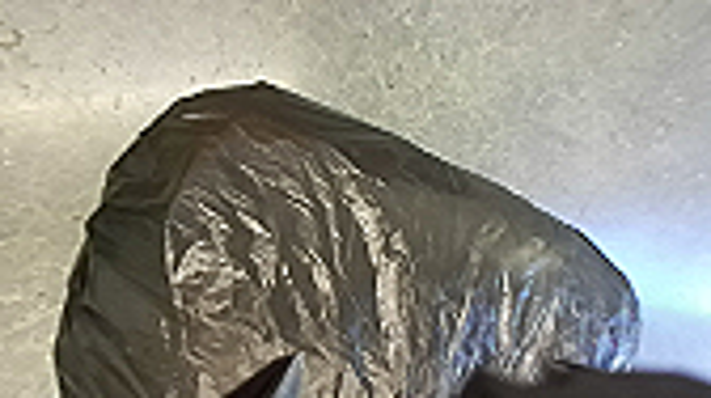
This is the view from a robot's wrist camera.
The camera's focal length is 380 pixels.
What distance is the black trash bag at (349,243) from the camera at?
7.2 inches
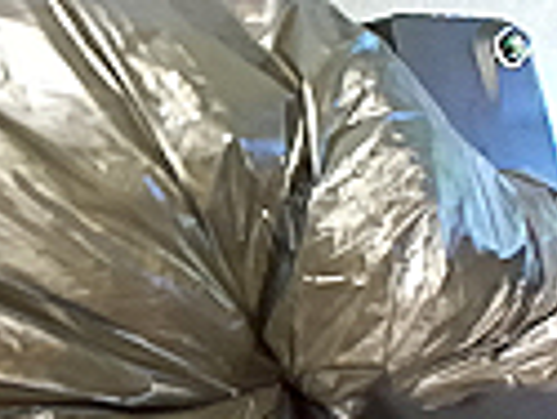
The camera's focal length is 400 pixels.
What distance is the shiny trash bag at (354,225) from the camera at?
4.8 inches
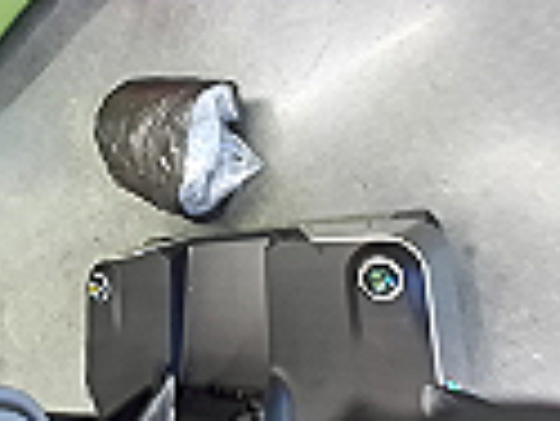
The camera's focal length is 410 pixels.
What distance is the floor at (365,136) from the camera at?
32.7 inches
